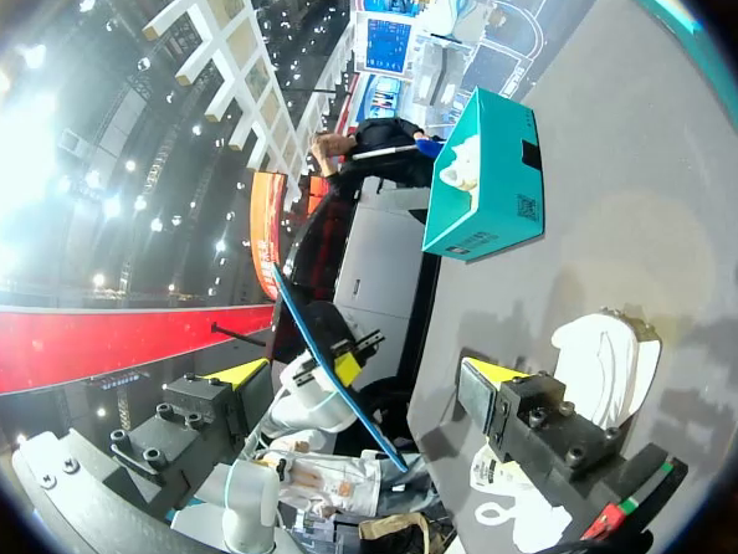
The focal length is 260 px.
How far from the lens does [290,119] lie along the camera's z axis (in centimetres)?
671.6

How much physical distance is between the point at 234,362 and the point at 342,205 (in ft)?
18.465

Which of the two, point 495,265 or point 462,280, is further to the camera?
point 462,280

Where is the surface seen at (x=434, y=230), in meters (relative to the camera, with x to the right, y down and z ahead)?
(0.191, -0.135, 0.744)

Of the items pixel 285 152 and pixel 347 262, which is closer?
pixel 347 262

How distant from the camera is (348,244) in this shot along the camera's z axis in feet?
8.689

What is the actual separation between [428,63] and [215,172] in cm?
574.7

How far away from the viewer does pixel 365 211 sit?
105.75 inches

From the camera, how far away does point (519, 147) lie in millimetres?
393

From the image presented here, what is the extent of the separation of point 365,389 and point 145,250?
203.41 inches

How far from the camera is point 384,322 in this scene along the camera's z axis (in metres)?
2.617

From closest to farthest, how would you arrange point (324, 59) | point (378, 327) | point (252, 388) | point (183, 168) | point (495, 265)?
point (252, 388)
point (495, 265)
point (378, 327)
point (183, 168)
point (324, 59)

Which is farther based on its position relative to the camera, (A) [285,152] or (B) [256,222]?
(A) [285,152]

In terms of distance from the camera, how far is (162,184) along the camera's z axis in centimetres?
398.6

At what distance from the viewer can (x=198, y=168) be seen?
4771 mm

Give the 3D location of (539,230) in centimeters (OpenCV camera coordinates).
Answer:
(29.9, -7.9, 38.5)

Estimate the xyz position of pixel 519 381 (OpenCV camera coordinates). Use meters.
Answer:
(0.052, 0.036, 0.075)

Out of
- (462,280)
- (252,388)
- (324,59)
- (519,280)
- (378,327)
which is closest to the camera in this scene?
(252,388)

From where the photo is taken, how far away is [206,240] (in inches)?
222.16

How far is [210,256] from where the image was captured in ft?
19.256

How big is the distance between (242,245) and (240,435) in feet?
24.680

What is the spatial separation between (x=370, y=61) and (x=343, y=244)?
20.847 ft

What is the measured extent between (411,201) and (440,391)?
0.635 metres
